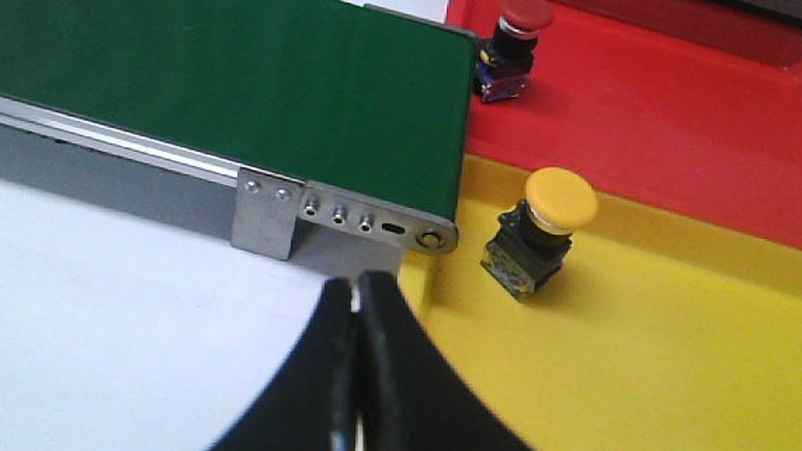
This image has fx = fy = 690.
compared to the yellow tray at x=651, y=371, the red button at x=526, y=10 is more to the left in this shot.
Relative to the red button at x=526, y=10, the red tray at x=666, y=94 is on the right in the image.
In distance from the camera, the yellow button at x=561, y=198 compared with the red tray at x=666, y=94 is closer.
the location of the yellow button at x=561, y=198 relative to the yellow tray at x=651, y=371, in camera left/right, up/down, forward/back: 5.7 cm to the left, 9.7 cm up and 2.9 cm back
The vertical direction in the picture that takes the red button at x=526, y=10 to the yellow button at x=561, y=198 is down.
